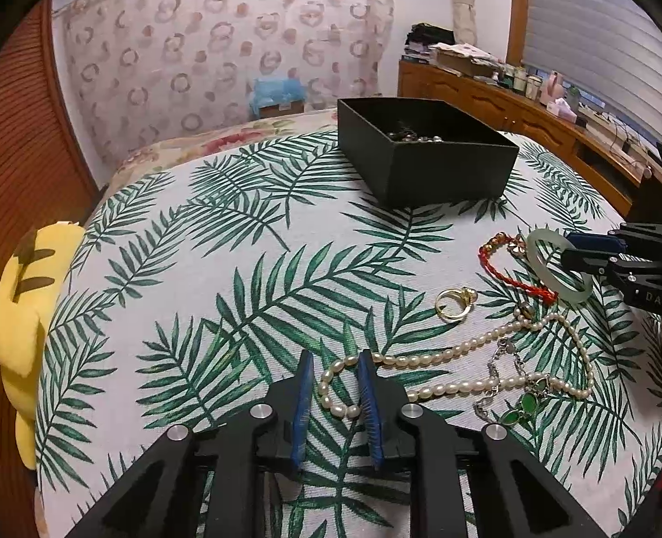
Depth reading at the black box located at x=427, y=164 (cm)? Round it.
18
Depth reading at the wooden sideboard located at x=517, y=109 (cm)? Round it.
101
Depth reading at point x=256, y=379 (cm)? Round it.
12
